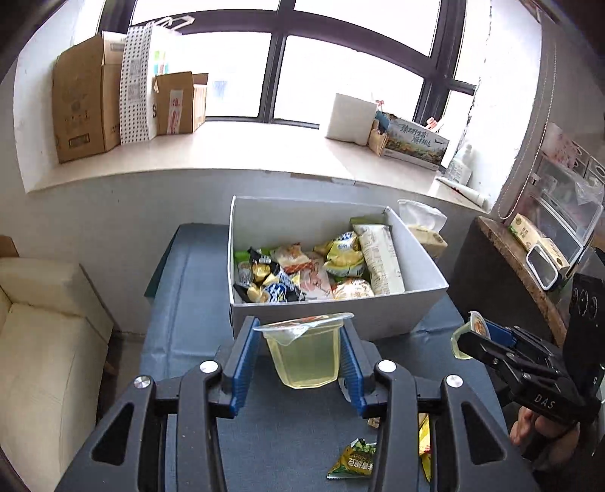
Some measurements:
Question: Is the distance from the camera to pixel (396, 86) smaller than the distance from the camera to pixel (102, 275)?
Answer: No

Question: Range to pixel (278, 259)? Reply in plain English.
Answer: The depth is 370 millimetres.

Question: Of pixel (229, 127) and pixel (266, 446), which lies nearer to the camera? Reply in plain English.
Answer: The closer one is pixel (266, 446).

